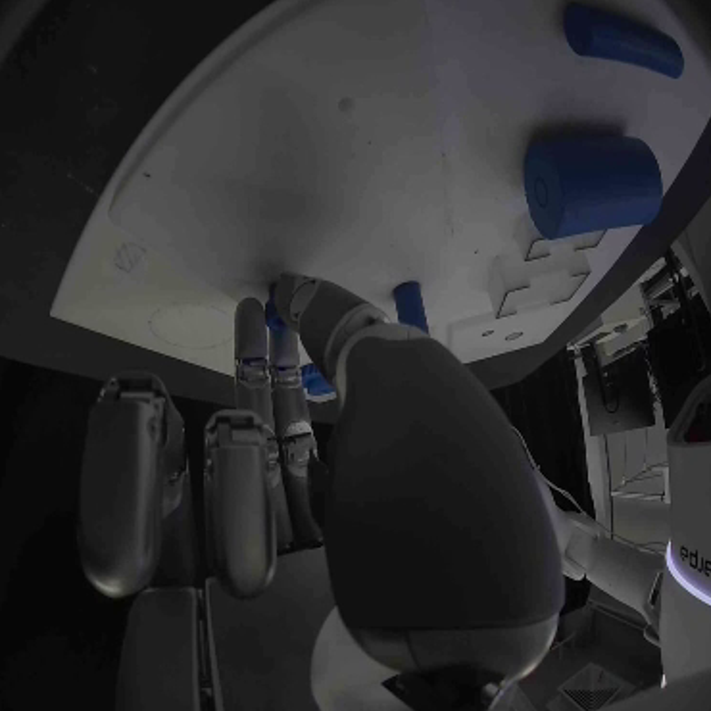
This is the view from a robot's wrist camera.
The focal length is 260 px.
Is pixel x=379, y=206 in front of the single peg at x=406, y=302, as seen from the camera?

Yes

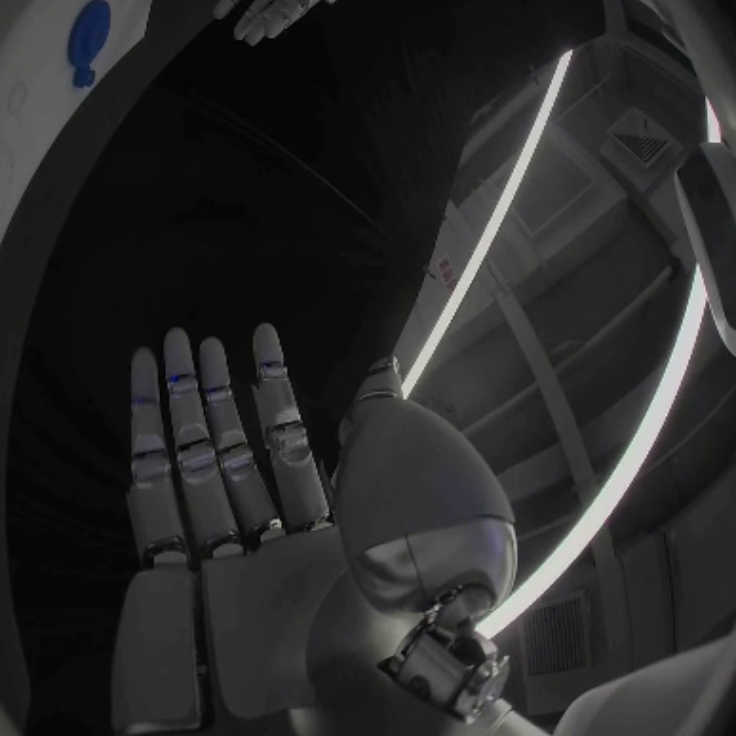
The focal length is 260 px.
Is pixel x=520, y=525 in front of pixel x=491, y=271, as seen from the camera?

Yes

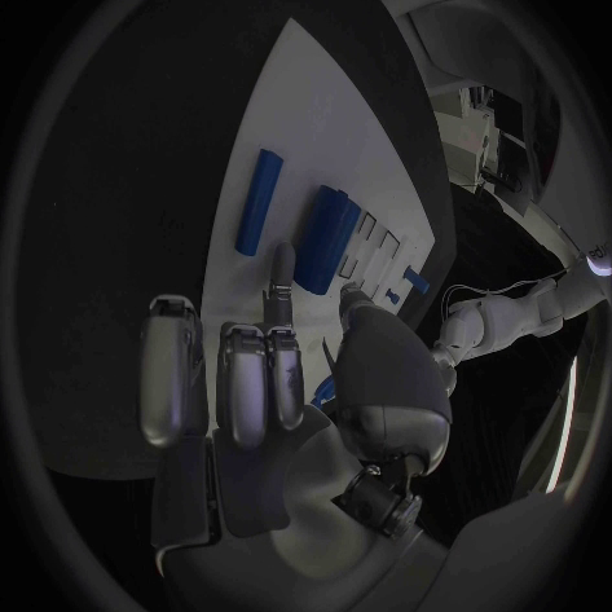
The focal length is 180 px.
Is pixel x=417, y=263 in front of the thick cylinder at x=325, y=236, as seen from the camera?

No

